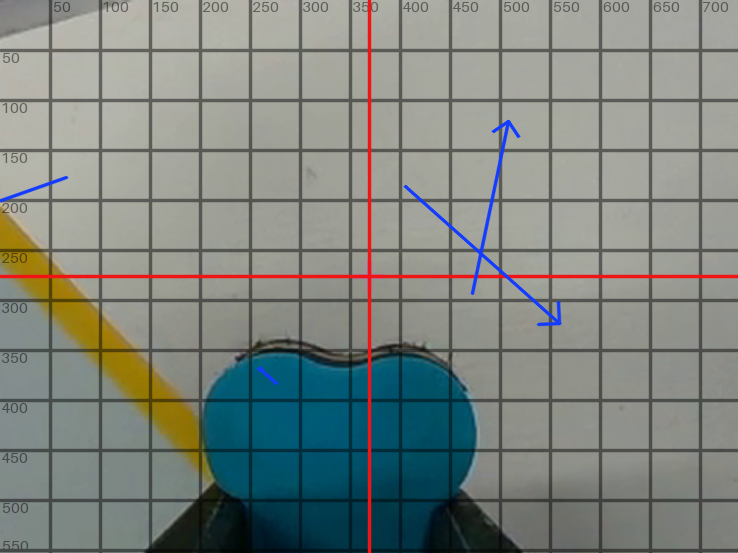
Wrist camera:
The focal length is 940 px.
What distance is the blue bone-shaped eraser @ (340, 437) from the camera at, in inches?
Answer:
Roughly 5.0 inches.
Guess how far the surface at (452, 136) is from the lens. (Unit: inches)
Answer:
Roughly 11.1 inches.
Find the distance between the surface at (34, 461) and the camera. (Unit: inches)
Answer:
Roughly 5.7 inches.
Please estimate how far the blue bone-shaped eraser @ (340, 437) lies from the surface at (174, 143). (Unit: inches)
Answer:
Roughly 8.2 inches.
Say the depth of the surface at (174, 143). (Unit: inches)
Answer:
Roughly 12.4 inches.
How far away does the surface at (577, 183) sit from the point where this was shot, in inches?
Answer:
Roughly 10.3 inches.
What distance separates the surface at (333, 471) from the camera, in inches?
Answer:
Roughly 5.0 inches.
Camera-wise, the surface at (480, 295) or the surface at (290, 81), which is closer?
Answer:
The surface at (480, 295).
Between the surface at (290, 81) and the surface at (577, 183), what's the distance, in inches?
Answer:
Roughly 4.1 inches.
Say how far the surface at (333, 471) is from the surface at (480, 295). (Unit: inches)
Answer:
Roughly 5.3 inches.
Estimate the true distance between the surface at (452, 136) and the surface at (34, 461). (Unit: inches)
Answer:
Roughly 6.8 inches.
